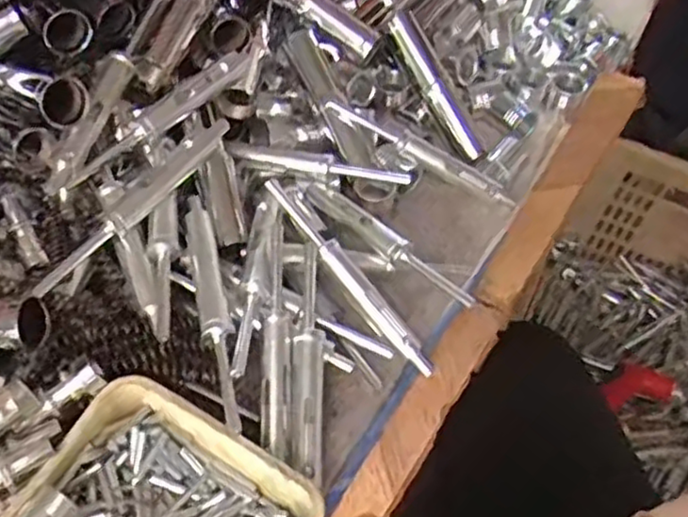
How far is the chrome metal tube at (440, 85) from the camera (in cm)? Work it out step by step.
Edge pixels: (394, 12), (475, 161)
True span ≈ 13.2 cm
Span in pixels = sqrt((475 - 394)^2 + (161 - 12)^2) = 170 px
Focal length ≈ 680 px
Depth = focal length * true span / span in pixels = 680 * 13.2 / 170 = 52.8 cm
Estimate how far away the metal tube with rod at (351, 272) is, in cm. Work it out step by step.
Edge pixels: (269, 179), (428, 376)
True span ≈ 16.0 cm
Span in pixels = sqrt((428 - 269)^2 + (376 - 179)^2) = 253 px
Depth = focal length * true span / span in pixels = 680 * 16.0 / 253 = 43.0 cm
